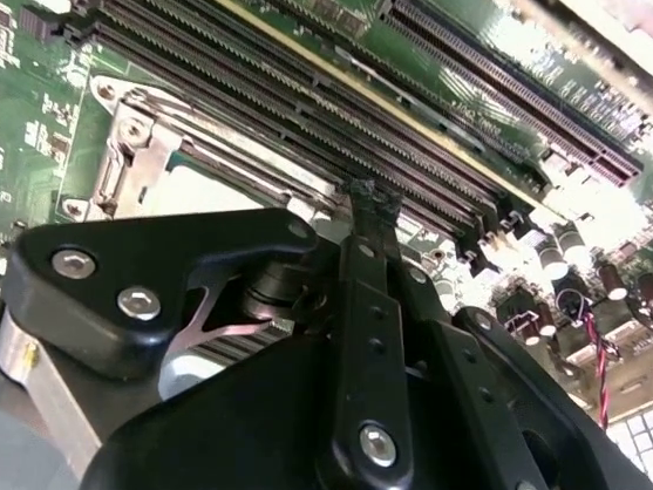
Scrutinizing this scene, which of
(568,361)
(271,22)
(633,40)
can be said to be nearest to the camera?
(633,40)

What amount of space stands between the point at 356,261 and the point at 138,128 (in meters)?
0.084

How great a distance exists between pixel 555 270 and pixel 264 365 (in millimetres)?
126

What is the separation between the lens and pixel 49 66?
14.1 cm

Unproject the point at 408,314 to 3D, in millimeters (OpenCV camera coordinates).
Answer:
(19, 16, 106)

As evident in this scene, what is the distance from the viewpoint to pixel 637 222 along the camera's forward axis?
157 mm

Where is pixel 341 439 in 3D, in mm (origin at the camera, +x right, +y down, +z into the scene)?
(2, 26, 61)

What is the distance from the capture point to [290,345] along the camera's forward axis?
0.083 m

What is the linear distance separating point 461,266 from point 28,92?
0.526 ft

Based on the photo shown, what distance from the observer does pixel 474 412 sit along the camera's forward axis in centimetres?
7.6

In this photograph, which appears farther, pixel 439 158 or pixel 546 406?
pixel 439 158

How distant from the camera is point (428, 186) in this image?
15.4cm

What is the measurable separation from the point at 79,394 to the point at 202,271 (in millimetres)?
31

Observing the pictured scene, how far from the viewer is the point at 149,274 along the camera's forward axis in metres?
0.078

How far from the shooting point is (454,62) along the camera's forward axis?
4.67 inches

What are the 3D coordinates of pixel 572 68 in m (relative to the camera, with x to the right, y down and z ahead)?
(0.067, -0.048, 0.126)

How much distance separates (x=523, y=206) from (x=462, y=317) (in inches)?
1.96

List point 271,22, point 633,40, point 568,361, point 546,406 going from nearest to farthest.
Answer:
point 633,40 < point 546,406 < point 271,22 < point 568,361

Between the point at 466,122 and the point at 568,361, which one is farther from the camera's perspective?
the point at 568,361

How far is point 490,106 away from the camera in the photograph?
135mm

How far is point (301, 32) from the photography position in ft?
0.410

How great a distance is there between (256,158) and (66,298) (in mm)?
94

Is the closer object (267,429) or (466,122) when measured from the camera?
(267,429)
